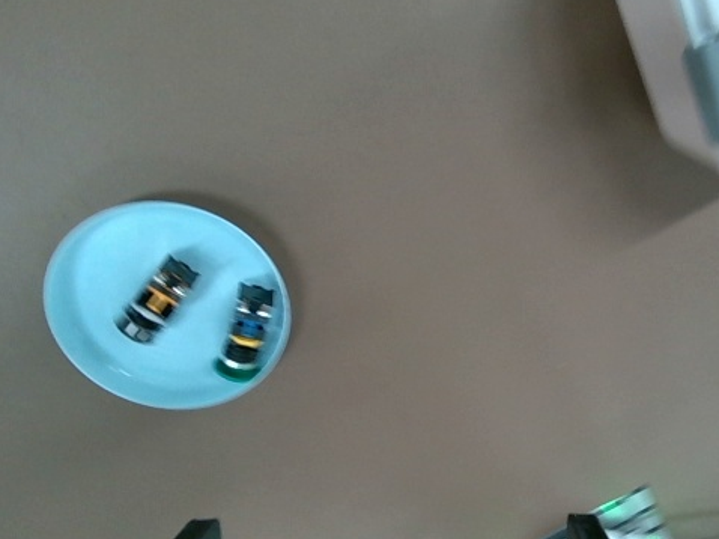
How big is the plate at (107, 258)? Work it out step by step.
Physical size ≈ 19.1 cm
Edges: (44, 305), (289, 305)
Size in pixels = 289 - 44 = 245 px
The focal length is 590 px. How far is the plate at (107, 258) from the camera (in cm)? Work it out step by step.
Depth = focal length * physical size / size in pixels = 590 * 19.1 / 245 = 46.0 cm
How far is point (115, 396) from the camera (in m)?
0.519
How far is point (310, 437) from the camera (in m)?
0.572
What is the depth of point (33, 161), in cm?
43.1
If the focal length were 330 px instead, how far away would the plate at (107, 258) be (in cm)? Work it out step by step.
Depth = focal length * physical size / size in pixels = 330 * 19.1 / 245 = 25.7 cm
